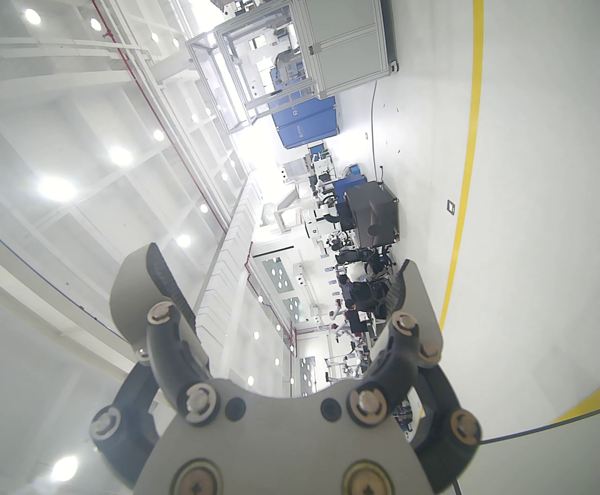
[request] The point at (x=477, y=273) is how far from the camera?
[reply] about 1.596 metres
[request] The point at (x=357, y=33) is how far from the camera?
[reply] about 1.815 metres
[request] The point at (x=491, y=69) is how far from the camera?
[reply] about 1.009 metres
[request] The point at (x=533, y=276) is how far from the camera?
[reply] about 1.088 metres
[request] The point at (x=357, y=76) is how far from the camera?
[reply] about 2.018 metres
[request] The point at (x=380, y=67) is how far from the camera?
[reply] about 1.963 metres
